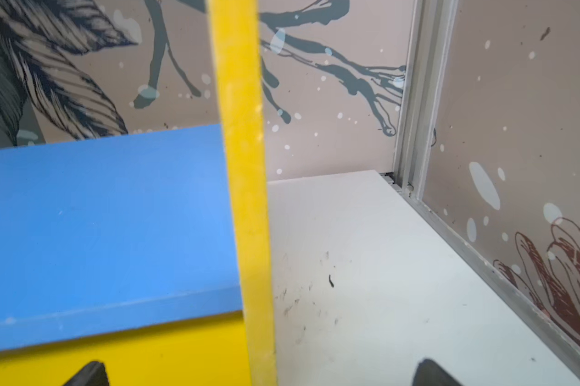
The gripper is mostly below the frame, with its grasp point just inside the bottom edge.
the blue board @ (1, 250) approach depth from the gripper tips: 0.059 m
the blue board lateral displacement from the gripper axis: 0.120 m to the left
